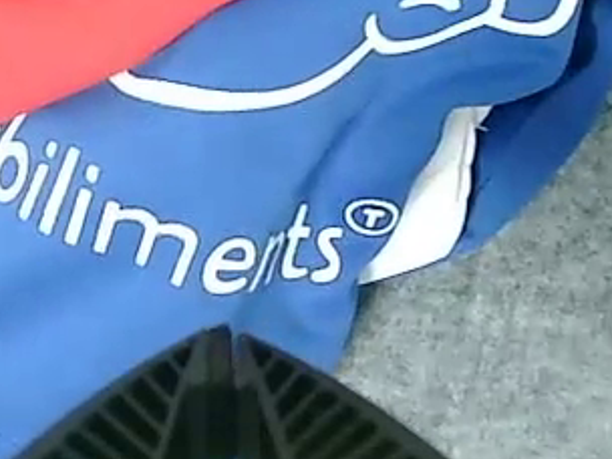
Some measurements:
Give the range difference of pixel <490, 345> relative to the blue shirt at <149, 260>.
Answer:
6.2 cm
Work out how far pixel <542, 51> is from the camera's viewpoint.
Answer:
18.6 cm
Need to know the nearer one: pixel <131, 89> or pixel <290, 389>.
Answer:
Pixel <290, 389>
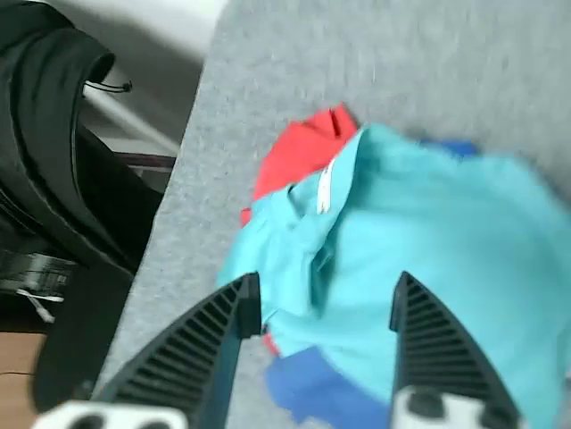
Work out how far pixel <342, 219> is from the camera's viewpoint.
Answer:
25.9 cm
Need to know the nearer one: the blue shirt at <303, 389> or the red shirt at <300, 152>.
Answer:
The blue shirt
